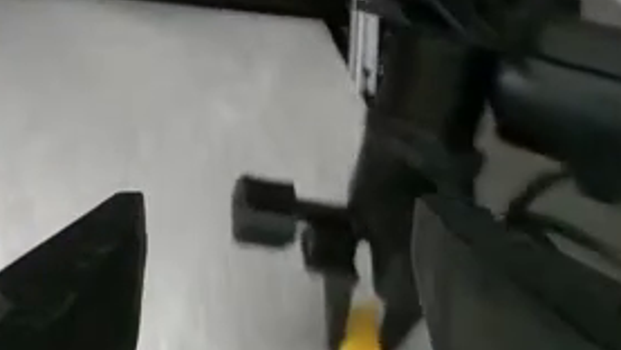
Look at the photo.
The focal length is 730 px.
Tell me the distance from the camera to the surface at (326, 146). Answer in meters. 0.594
I need to know: is the surface at (171, 140) over 0.3 m from the camera? (yes/no) yes
Next: the surface at (456, 144) or the surface at (299, 308), which is closer to the camera? surface at (456, 144)
How far is the surface at (171, 140) located from the surface at (299, 308) (meters)? 0.161
